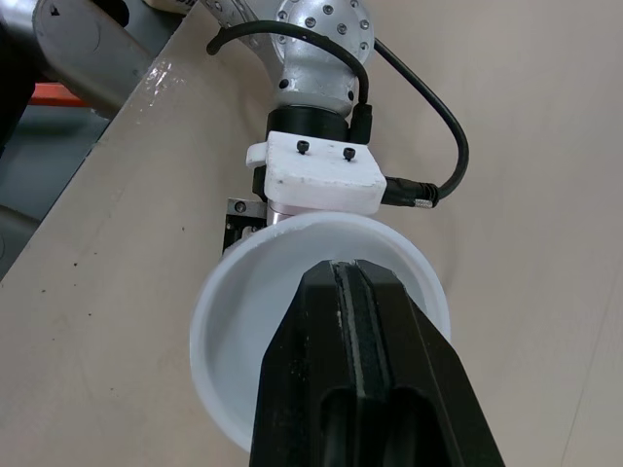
ok so the surface at <306, 163> and the surface at <18, 415>, which one is further away from the camera in this shot
Reply in plain English.
It would be the surface at <18, 415>.
am i right that the surface at <26, 308> is further from camera than the surface at <528, 191>
no
Is the surface at <564, 265> less than 50 cm out from the lens?
yes
The surface at <350, 74> — depth? Reply in plain English.
Somewhere near 20.5 cm.
From the viewpoint of this shot, is the surface at <65, 22> under 80 cm away?
yes
